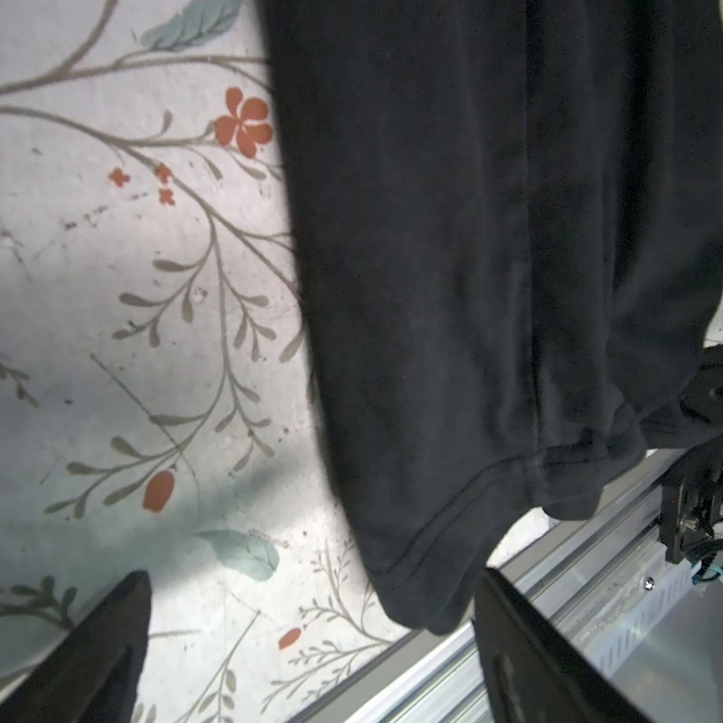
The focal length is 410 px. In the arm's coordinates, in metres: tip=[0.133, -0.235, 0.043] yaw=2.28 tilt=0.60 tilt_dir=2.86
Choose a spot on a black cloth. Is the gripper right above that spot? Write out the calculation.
Black cloth: at (505, 139)
Going straight down, the gripper lands at: (249, 523)
Error right in the image ≈ 0.075 m
Error up in the image ≈ 0.109 m
Image right, in the arm's axes = (cos(yaw), sin(yaw)) = (cos(2.28), sin(2.28)) = (-0.651, 0.759)
Image up, in the arm's axes = (-sin(yaw), cos(yaw)) = (-0.759, -0.651)
Move = error right × image right + error up × image up = 0.075 × (-0.651, 0.759) + 0.109 × (-0.759, -0.651) = (-0.132, -0.014) m
New position = tip + move = (0.133, -0.235) + (-0.132, -0.014) = (0.001, -0.249) m
Distance to move = √((-0.132)² + (-0.014)²) = 0.133 m
Lined up (within 0.02 m)? 0.133 ≥ 0.02, so no
